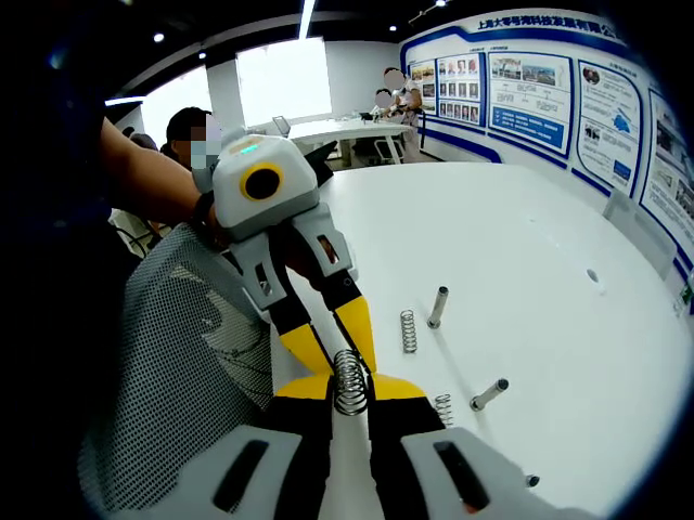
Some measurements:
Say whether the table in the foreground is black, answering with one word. No
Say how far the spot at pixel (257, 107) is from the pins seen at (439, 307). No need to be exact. Approximately 4.62 meters
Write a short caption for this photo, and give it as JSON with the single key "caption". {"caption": "Grippers holding a metal spring above a white table with metal pins and more springs"}
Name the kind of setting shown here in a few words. An office or lab-like room
